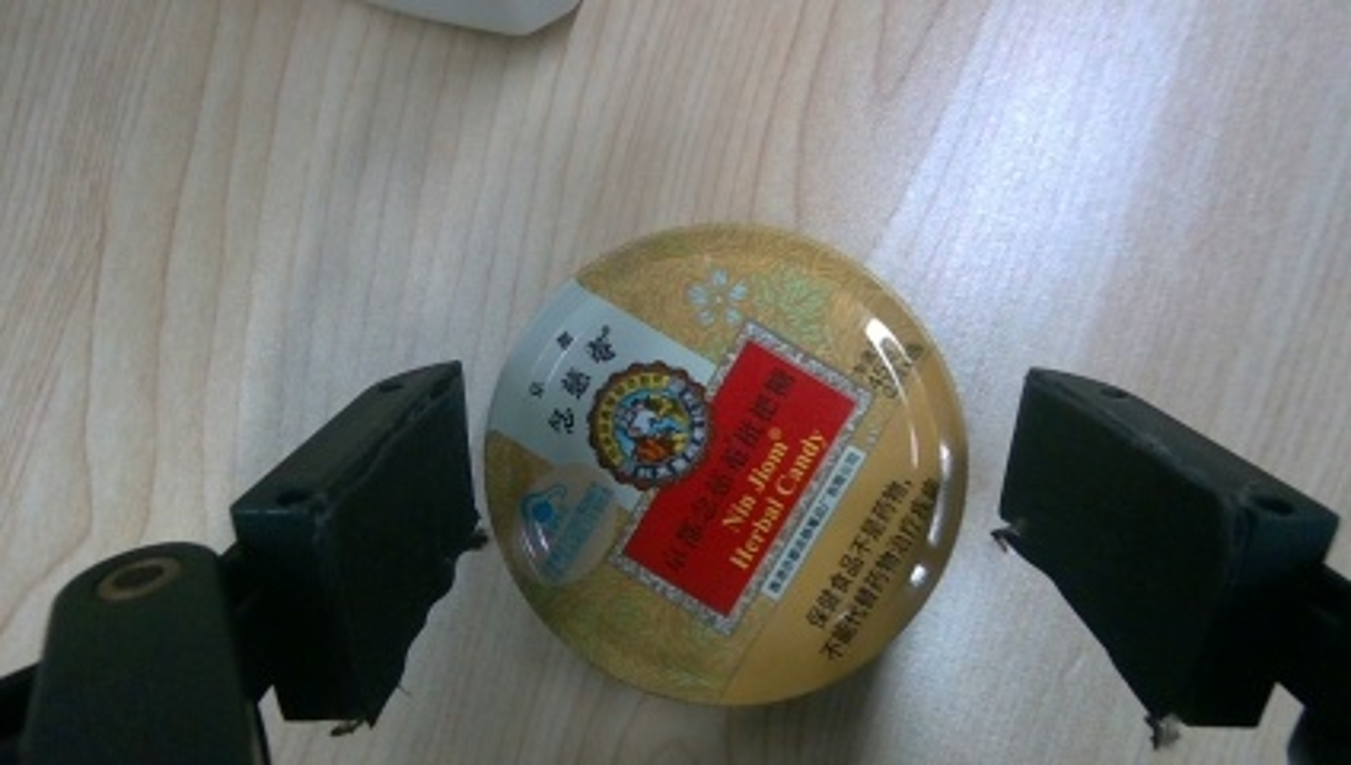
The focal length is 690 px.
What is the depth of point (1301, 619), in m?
0.062
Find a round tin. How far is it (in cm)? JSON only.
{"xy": [724, 447], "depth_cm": 8.4}
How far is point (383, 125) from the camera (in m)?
0.127
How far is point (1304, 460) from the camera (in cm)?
11.9
